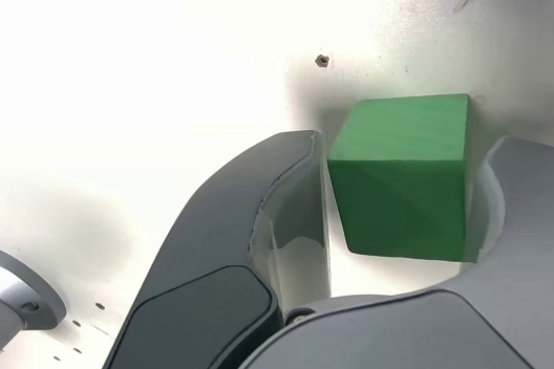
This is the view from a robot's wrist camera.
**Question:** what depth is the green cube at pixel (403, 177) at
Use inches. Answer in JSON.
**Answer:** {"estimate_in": 4}

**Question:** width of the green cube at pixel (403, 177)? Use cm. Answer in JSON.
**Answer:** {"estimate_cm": 4}

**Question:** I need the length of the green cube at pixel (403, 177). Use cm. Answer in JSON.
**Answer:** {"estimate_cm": 6}

